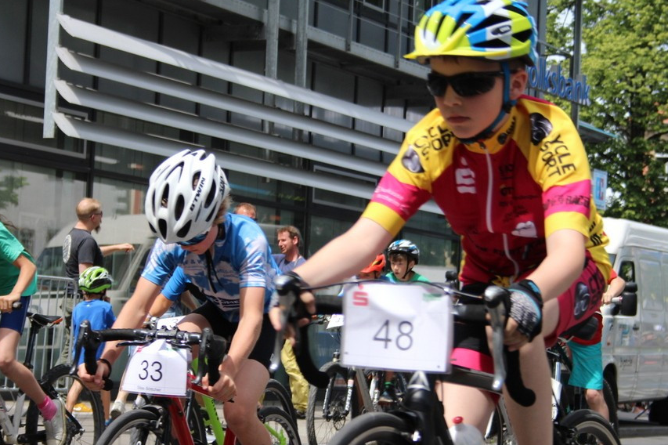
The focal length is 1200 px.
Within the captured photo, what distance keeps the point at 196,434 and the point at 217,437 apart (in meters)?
0.21

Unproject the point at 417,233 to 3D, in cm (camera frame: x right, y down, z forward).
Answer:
(161, 20, 2307)

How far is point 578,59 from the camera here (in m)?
26.4

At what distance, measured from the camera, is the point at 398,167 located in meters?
4.15

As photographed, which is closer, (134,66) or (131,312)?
(131,312)

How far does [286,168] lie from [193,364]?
1202 centimetres

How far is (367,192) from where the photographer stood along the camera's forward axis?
20113mm

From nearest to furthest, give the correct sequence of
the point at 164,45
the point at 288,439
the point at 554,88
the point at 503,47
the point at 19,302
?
the point at 503,47
the point at 288,439
the point at 19,302
the point at 164,45
the point at 554,88

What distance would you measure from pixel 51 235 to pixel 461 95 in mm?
11755

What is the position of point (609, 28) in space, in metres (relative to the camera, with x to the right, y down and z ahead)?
(8.93, -6.28, 39.19)

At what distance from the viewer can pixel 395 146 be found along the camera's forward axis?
20.5m

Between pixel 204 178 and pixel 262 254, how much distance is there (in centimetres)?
46

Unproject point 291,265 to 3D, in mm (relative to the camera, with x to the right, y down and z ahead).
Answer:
(-420, 424, 11870)

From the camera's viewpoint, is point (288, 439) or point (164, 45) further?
point (164, 45)

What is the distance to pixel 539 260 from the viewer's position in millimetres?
4280

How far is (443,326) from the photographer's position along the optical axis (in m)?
3.34

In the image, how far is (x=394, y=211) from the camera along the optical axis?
161 inches

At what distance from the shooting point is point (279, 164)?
697 inches

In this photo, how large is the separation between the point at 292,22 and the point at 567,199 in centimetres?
1501

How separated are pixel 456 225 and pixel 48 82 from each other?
10345 mm

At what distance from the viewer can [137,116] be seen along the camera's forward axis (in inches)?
585

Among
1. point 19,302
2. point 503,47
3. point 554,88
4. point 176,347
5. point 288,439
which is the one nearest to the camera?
point 503,47
